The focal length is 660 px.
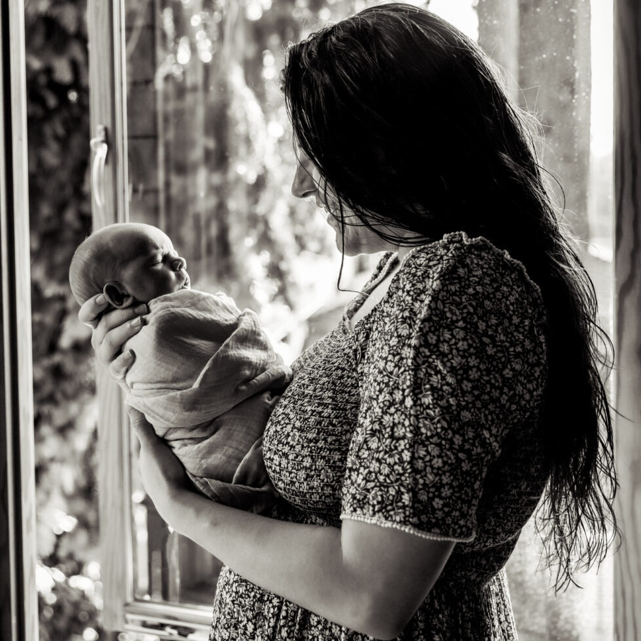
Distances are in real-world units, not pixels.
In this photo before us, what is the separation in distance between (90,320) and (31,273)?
0.91m

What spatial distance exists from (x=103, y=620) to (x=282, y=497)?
1059mm

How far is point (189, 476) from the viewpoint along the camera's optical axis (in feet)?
3.28

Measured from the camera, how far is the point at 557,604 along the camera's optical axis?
1.37 metres

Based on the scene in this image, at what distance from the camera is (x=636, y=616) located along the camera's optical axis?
1223 millimetres

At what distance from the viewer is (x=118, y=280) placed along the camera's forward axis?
1101 millimetres

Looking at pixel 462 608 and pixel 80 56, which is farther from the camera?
pixel 80 56

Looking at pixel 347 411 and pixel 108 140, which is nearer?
pixel 347 411

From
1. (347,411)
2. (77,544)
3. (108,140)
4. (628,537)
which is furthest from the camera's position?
(77,544)

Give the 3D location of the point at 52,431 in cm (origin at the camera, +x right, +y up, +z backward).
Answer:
(-79, -33, -197)

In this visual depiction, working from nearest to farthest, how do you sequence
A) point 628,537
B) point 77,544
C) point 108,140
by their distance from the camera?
point 628,537 → point 108,140 → point 77,544

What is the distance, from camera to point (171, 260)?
1145 millimetres

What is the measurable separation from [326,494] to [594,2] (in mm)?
1064

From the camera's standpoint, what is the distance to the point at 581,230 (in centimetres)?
130

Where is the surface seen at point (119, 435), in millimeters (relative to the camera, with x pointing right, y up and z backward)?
(-494, -283, -1636)

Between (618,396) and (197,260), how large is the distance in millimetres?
1043

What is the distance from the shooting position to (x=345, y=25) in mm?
825

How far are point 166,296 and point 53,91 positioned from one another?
1124mm

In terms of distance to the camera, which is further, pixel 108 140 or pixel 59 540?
pixel 59 540

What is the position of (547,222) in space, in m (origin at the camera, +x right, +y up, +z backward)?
(0.28, 0.12, -0.81)

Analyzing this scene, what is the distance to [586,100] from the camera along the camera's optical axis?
127cm

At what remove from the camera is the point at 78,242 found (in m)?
1.89

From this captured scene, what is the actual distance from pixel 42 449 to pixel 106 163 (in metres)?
0.90
